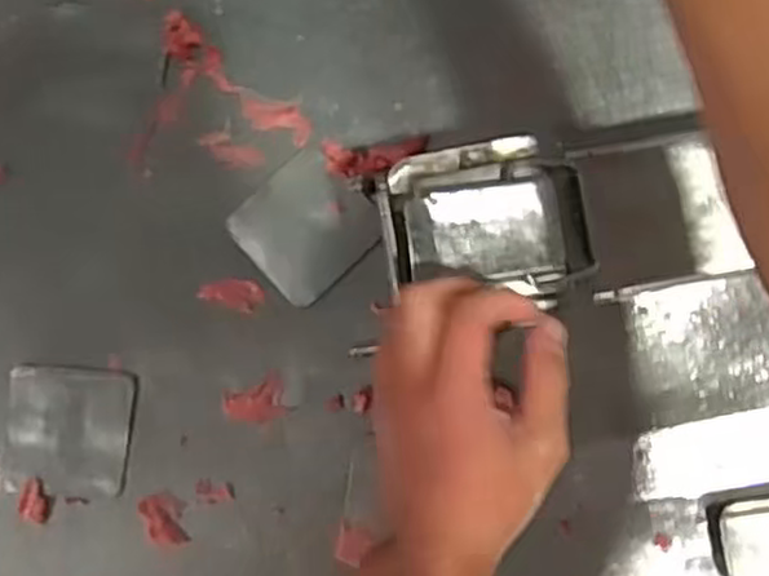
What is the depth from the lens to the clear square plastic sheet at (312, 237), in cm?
65.4
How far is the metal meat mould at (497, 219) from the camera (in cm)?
52.3
